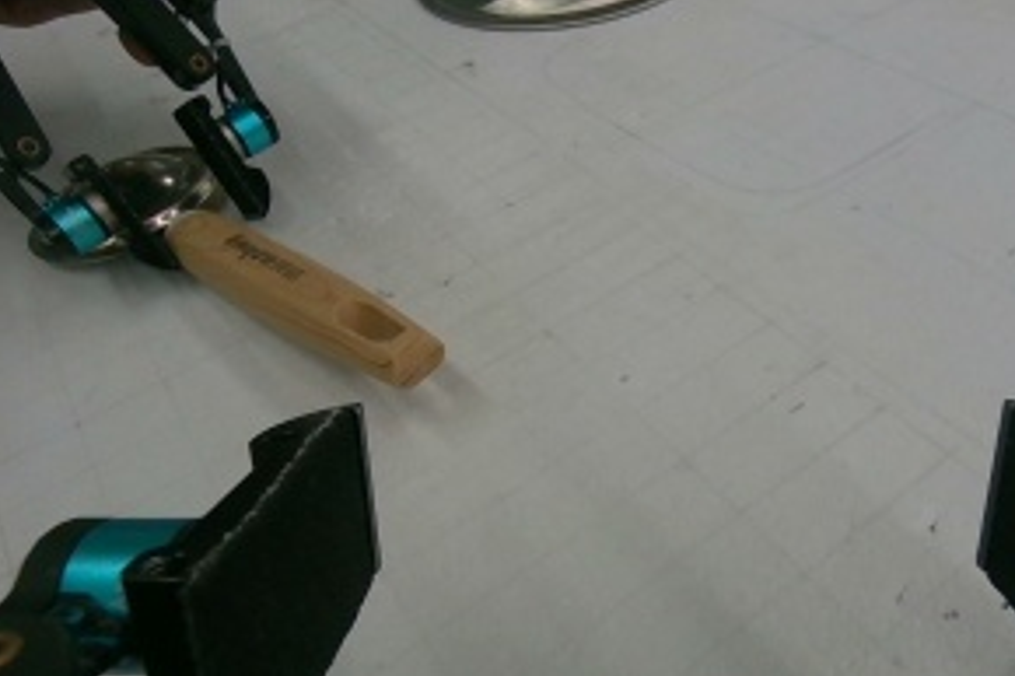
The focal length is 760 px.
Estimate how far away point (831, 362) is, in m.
0.198
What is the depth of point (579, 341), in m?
0.212
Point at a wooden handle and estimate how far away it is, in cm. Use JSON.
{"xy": [316, 306], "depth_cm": 19.9}
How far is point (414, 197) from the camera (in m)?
0.264
